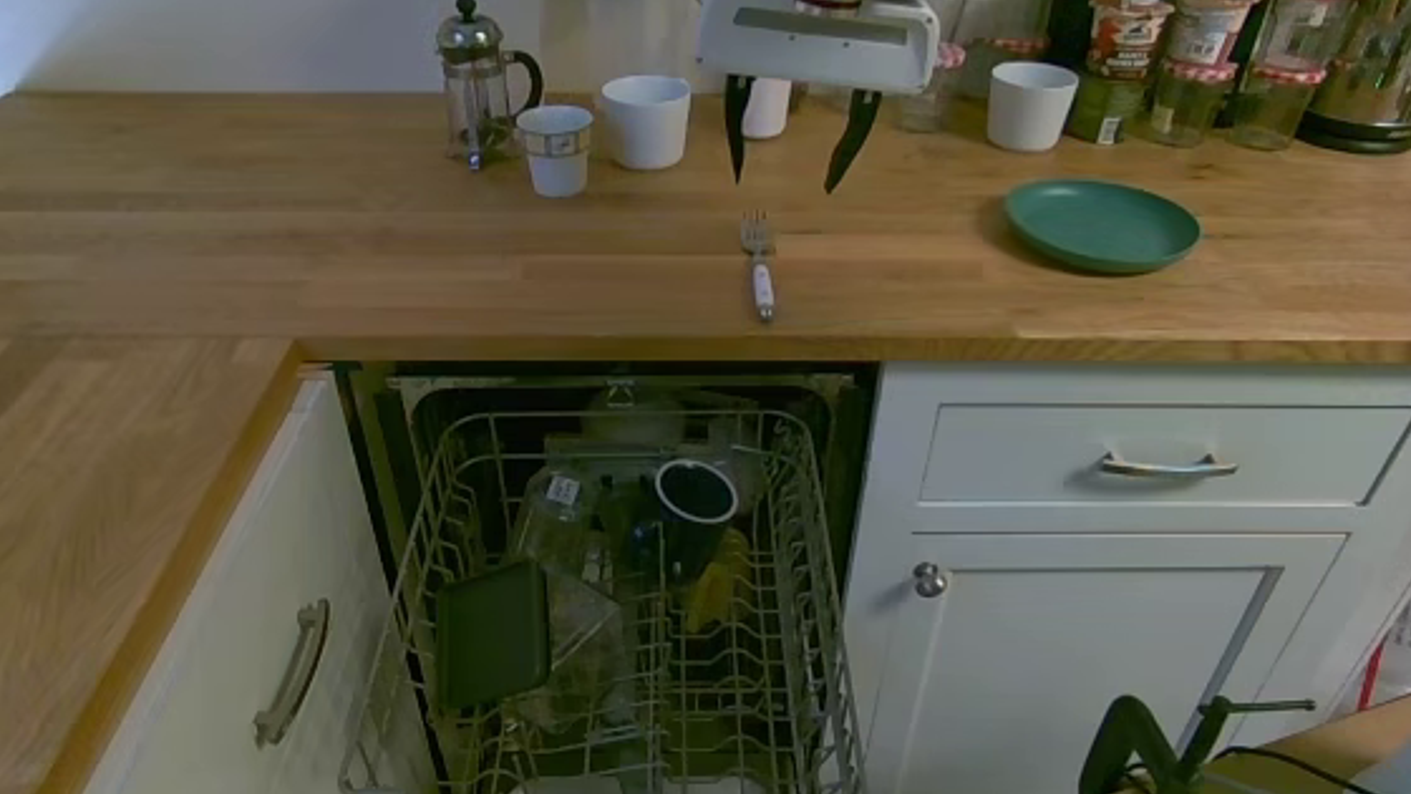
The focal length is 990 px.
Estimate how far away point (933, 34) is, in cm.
79.4
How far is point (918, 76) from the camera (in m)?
0.820
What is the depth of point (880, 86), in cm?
82.7
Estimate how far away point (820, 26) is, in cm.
79.8
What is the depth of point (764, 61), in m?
0.812
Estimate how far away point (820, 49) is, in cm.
80.6
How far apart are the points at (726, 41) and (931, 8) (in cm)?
16.1
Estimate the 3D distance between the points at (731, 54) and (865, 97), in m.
0.121
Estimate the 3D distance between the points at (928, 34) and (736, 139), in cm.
17.5
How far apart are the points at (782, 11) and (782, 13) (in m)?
0.002
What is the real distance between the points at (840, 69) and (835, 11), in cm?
5.2
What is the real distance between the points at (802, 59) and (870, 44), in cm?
5.5
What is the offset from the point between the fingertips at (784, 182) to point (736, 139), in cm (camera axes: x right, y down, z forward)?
-4.6, -2.8, -3.7
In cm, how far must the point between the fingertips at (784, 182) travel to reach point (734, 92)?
10.1
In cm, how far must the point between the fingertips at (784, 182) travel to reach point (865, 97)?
10.2
